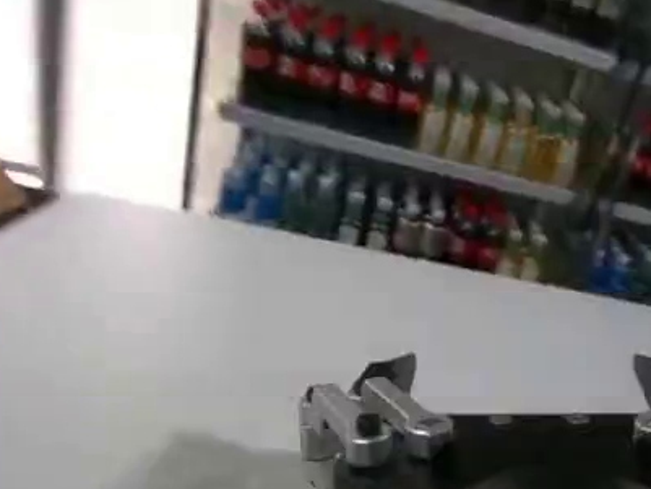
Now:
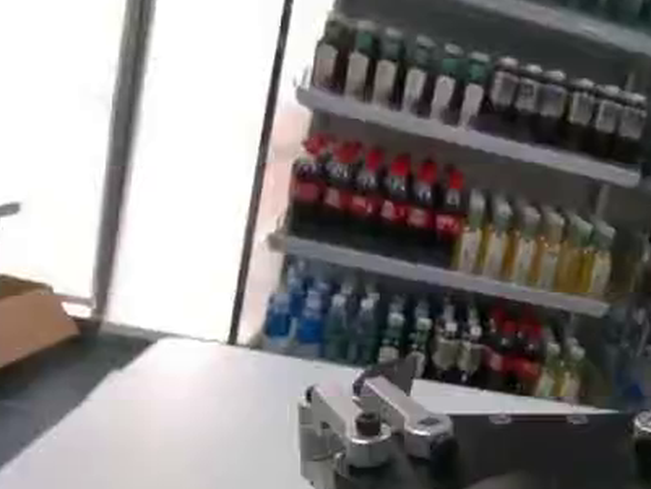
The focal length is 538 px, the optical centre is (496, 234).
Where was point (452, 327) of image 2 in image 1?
[414, 209]
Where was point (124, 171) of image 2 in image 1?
[58, 28]
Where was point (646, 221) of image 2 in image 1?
[618, 110]
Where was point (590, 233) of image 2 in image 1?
[558, 118]
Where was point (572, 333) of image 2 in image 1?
[536, 220]
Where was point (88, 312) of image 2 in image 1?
[38, 182]
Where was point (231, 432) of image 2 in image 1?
[145, 286]
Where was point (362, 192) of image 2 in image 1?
[319, 61]
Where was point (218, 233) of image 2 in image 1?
[171, 104]
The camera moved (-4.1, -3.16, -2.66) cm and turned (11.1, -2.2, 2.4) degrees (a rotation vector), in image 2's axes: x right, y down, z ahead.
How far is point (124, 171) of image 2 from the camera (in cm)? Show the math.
Same point in image 1: (58, 28)
Lens distortion: small
With the camera's turn undone = (58, 28) rotated by (-11.1, 2.2, -2.4) degrees = (106, 161)
Parallax in x = 106 − 124 = -18 px
Pixels from centre = 106 − 496 = -390 px
Depth = (focal length × move right − pixels from centre × move ahead) ÷ parallax = (538 × (-4.1) − (-390) × (-2.66)) ÷ (-18) = (-2205.8 − 1037.4) ÷ (-18) = -3243.2 ÷ (-18) = 180.2 cm
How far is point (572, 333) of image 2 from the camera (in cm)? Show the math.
Same point in image 1: (536, 220)
Lens distortion: small
With the camera's turn undone = (536, 220) rotated by (-11.1, 2.2, -2.4) degrees = (559, 323)
Parallax in x = 559 − 572 = -13 px
Pixels from centre = 559 − 496 = 63 px
Depth = (focal length × move right − pixels from centre × move ahead) ÷ parallax = (538 × (-4.1) − 63 × (-2.66)) ÷ (-13) = (-2205.8 − (-167.58)) ÷ (-13) = -2038.22 ÷ (-13) = 156.8 cm
